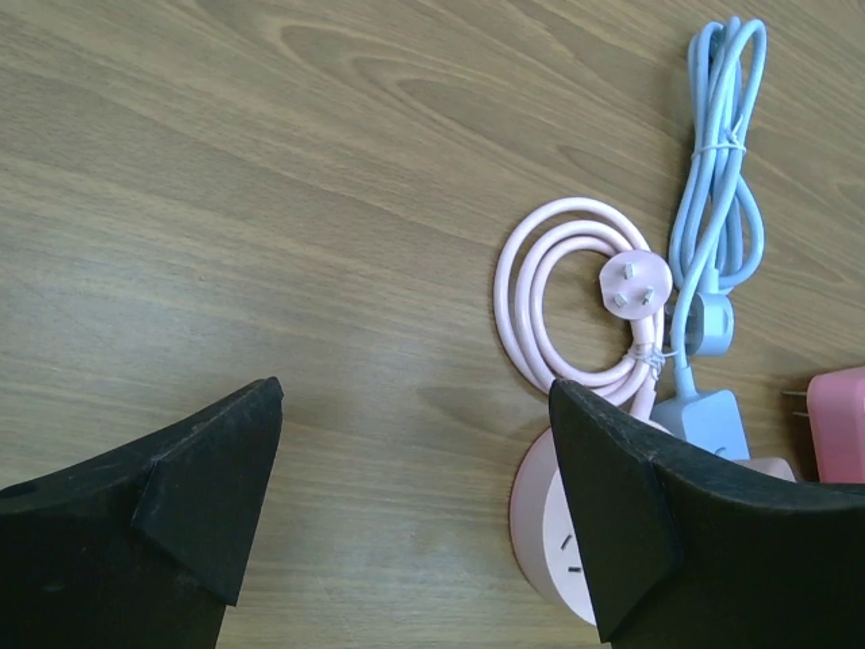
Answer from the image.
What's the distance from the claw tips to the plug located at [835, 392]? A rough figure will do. Close to 295 mm.
